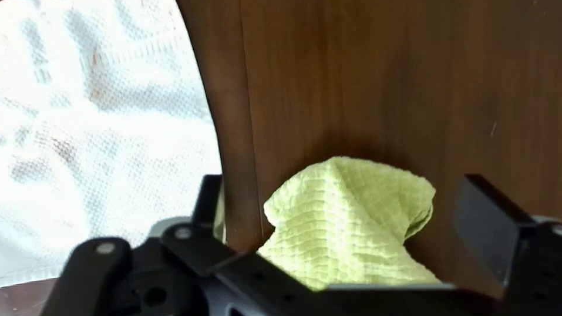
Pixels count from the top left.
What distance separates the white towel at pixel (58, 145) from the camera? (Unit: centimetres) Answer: The picture puts the white towel at pixel (58, 145) at a depth of 41.5 cm.
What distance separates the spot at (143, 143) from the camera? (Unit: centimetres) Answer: The picture puts the spot at (143, 143) at a depth of 41.0 cm.
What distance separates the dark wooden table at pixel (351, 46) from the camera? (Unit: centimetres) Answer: The picture puts the dark wooden table at pixel (351, 46) at a depth of 38.0 cm.
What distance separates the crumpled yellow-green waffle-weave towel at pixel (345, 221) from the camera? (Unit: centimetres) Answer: The picture puts the crumpled yellow-green waffle-weave towel at pixel (345, 221) at a depth of 35.3 cm.
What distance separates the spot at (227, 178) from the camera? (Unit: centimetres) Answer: The picture puts the spot at (227, 178) at a depth of 42.0 cm.
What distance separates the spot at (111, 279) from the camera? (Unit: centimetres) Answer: The picture puts the spot at (111, 279) at a depth of 9.7 cm.
